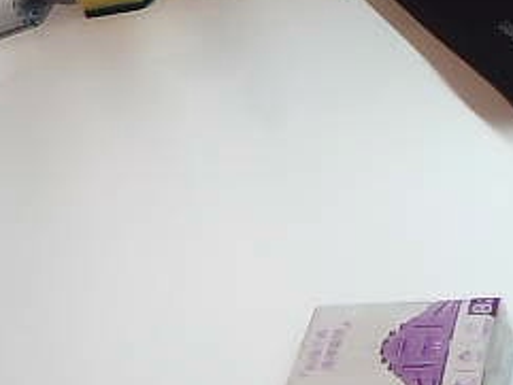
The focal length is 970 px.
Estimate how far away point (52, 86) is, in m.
0.752
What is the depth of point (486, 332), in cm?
33.7
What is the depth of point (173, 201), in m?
0.546
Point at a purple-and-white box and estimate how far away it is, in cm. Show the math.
Pixel: (411, 375)
Opposite edges: (292, 373), (507, 373)
Apparent span = 507 - 292 = 215 px
Real span ≈ 7.7 cm
Distance = focal length * real span / apparent span = 970 * 7.7 / 215 = 34.7 cm
